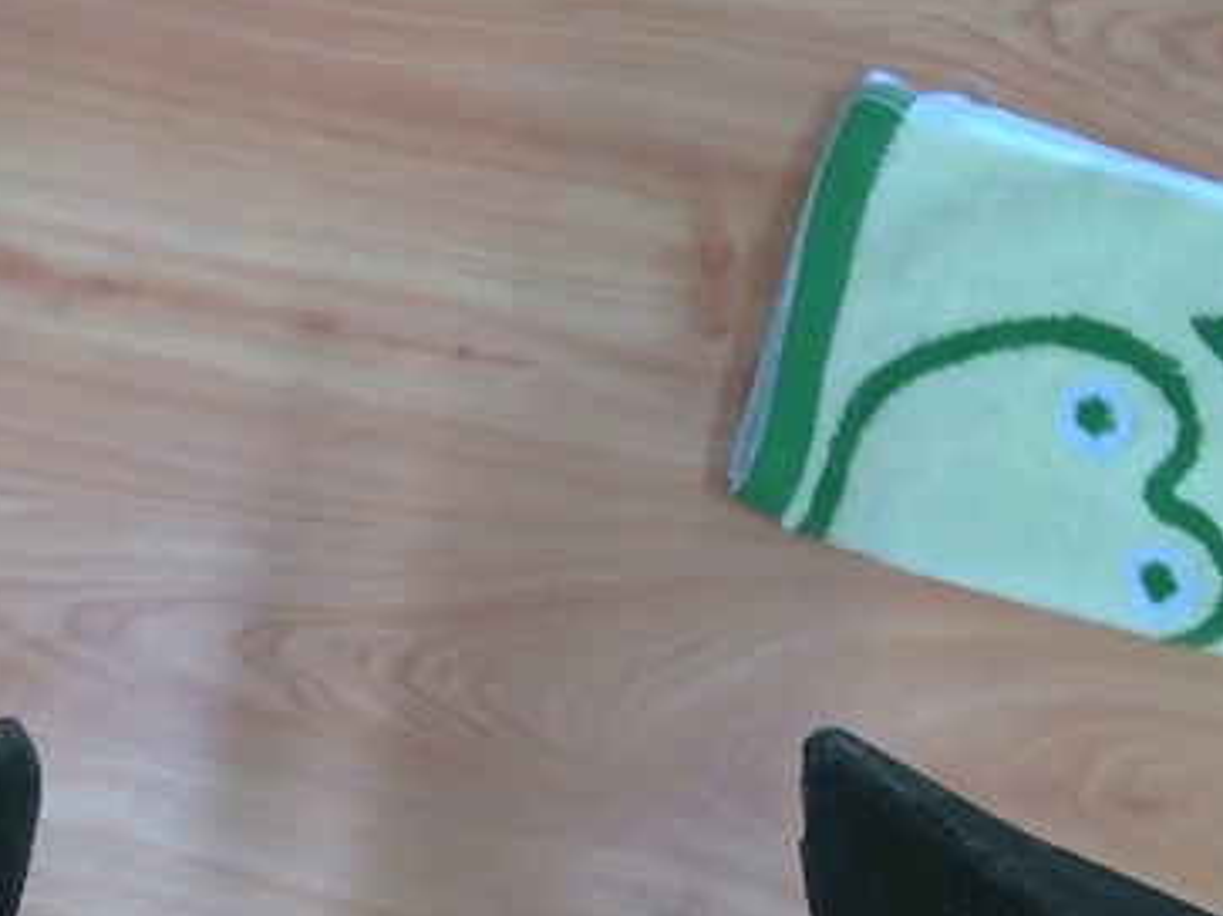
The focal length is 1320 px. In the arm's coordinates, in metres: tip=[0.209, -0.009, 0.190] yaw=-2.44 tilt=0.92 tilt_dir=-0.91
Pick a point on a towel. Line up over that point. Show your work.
Towel: pixel (1073, 375)
Going straight down, the gripper lands at: (387, 705)
Gap right in the picture ≈ 0.176 m
Gap up in the picture ≈ 0.086 m
Picture right, in the arm's axes = (cos(yaw), sin(yaw)) = (cos(-2.44), sin(-2.44)) = (-0.764, -0.645)
Picture up, in the arm's axes = (-sin(yaw), cos(yaw)) = (0.645, -0.764)
Move = gap right · picture right + gap up · picture up = 0.176 · (-0.764, -0.645) + 0.086 · (0.645, -0.764) = (-0.079, -0.179) m
Goal = tip + move = (0.209, -0.009) + (-0.079, -0.179) = (0.130, -0.188) m
Length of the move = √((-0.079)² + (-0.179)²) = 0.196 m
Lined up before moving (within 0.02 m)? 0.196 ≥ 0.02, so no
